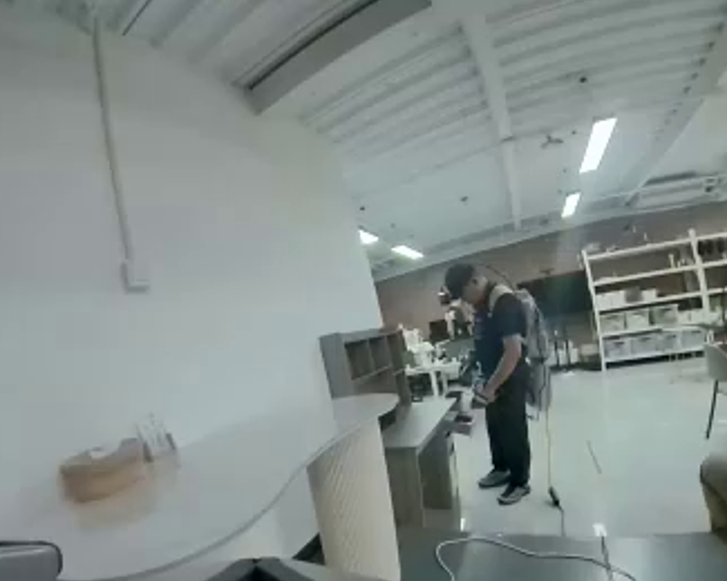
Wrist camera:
Quick one: depth of the spot at <560, 298> (millimeters)? Roughly is fine. Answer: 4881 mm from the camera.
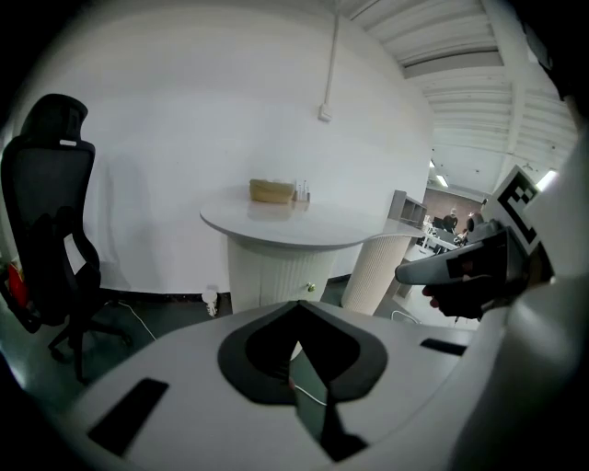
Quick one: depth of the spot at <248, 285> (millimeters)? Roughly is fine. Answer: 379 mm from the camera.
